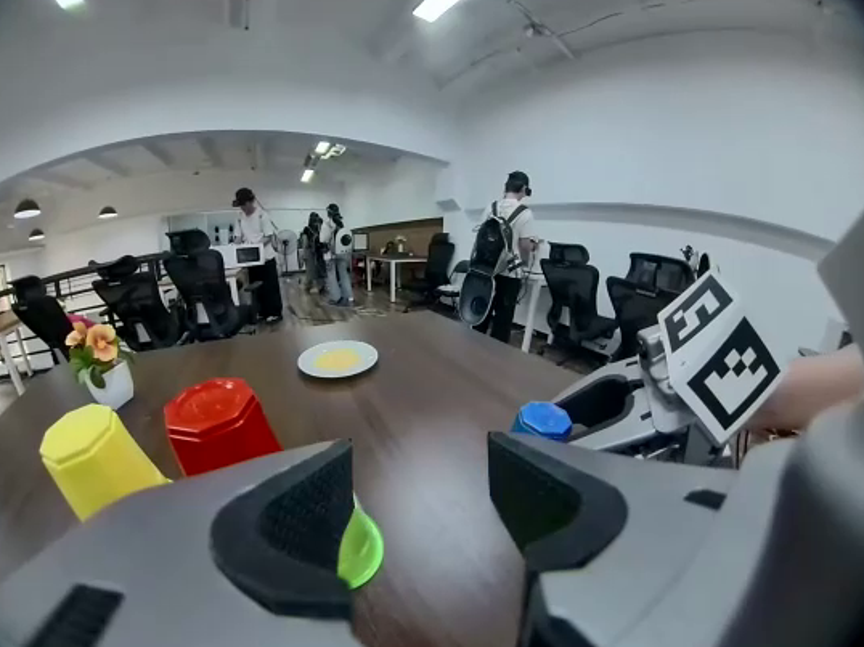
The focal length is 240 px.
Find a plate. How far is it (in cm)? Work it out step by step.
Location: (339, 358)
Opposite edges: (297, 360), (376, 360)
Size in pixels = 376 - 297 = 79 px
Actual size ≈ 15.5 cm
Distance from the camera = focal length × actual size / size in pixels = 240 × 15.5 / 79 = 47.1 cm
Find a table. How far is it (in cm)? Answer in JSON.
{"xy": [427, 390], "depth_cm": 38.3}
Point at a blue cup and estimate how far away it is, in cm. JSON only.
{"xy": [545, 421], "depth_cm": 18.6}
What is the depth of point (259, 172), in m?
4.130
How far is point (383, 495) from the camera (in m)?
0.204
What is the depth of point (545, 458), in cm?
6.2
